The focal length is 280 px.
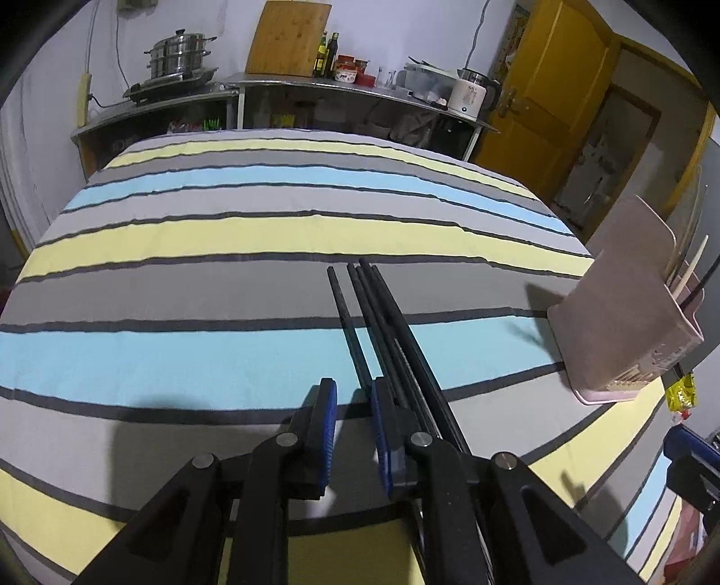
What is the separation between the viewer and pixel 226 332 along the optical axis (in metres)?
0.134

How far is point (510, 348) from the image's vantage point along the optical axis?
16.9 centimetres

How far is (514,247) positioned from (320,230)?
210mm

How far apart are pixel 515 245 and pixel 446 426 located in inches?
9.10

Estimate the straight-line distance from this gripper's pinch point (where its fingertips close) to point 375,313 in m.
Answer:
0.049

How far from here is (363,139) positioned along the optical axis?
36.9cm

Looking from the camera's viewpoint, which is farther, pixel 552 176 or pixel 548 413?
pixel 552 176

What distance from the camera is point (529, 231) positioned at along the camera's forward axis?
306 mm

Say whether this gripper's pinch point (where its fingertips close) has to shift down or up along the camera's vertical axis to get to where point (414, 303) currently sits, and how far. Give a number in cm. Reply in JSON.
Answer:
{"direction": "up", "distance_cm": 4.1}

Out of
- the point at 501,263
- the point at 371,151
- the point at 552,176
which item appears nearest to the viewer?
the point at 501,263

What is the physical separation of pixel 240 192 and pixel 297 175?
6.4cm

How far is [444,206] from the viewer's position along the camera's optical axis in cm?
27.1

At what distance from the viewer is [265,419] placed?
0.372ft

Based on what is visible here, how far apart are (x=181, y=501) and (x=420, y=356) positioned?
131 millimetres

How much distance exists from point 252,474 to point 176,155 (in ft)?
1.193

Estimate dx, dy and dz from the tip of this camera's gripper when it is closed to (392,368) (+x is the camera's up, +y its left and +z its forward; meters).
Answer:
(0.006, -0.019, 0.012)

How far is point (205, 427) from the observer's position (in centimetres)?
10.4

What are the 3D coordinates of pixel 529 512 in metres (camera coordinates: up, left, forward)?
(-0.052, -0.045, 0.047)

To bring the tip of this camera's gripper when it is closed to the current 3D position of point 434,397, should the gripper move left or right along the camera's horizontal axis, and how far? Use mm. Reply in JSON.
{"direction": "right", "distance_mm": 41}

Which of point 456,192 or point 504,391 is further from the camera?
point 456,192

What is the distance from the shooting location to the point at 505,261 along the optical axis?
23.5 centimetres

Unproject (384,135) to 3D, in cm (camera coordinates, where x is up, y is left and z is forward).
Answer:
(91.9, -14.7, 120.2)

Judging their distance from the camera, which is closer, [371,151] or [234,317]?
[234,317]

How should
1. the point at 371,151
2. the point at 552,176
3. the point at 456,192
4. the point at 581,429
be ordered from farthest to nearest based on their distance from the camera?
the point at 552,176 > the point at 371,151 > the point at 456,192 > the point at 581,429

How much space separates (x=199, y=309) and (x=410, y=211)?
0.200 m

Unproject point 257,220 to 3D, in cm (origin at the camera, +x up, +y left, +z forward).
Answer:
(7.2, 7.5, 19.3)

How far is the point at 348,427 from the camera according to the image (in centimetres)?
12.0
